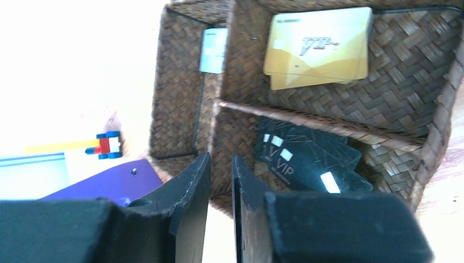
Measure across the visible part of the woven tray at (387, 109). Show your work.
Physical size ≈ 26.4 cm
Opposite edges: (154, 106), (452, 106)
Size in the image = 452 − 154 = 298 px
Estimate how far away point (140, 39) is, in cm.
44.8
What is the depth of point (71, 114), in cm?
71.1
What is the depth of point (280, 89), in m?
0.23
